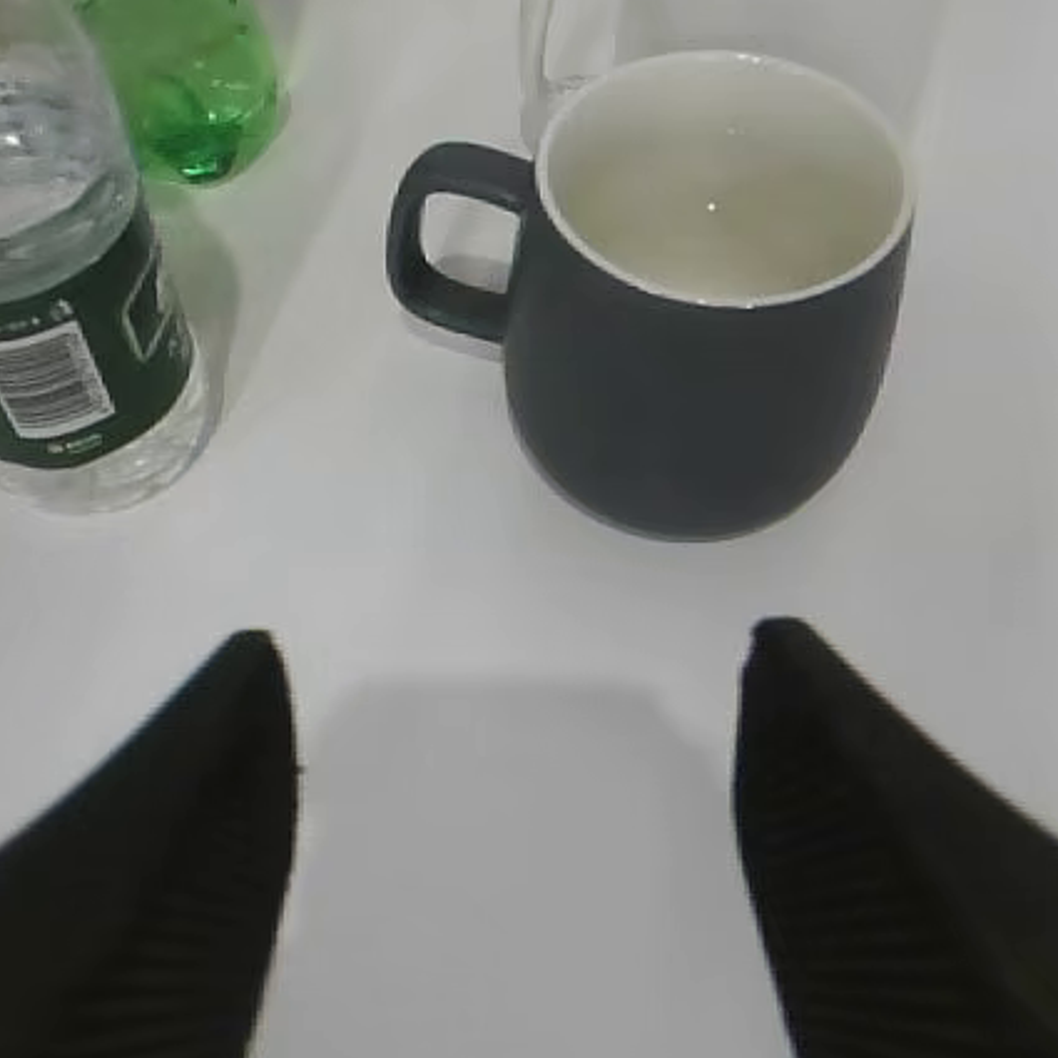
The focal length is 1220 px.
Is there more horizontal room between the dark grey mug and the left edge of the photo than between it and the right edge? -> Yes
To slide the dark grey mug toward the centre of the photo, which side of it should you push on, left or right? -> Right
